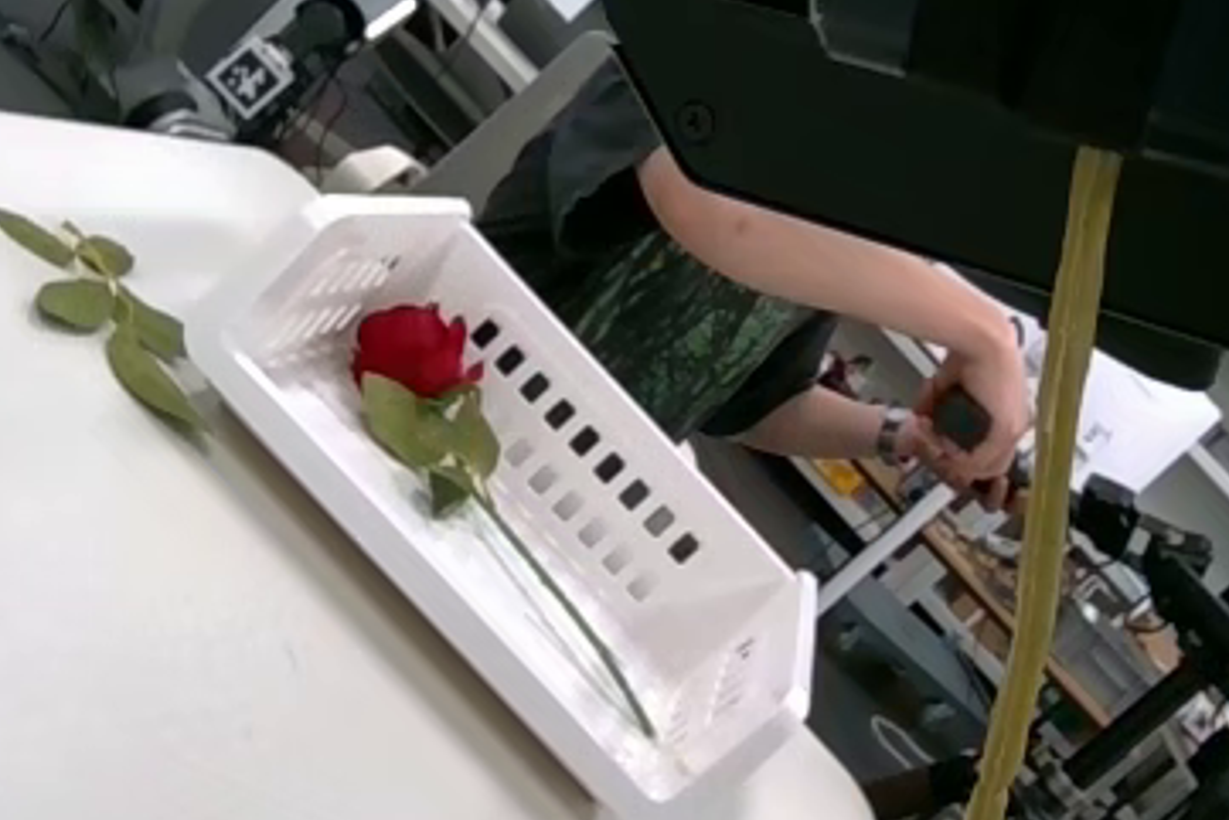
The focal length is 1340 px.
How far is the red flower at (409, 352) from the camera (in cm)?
82.4
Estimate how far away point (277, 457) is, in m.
0.70
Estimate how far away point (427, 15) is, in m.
3.40
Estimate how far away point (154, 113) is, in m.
2.19
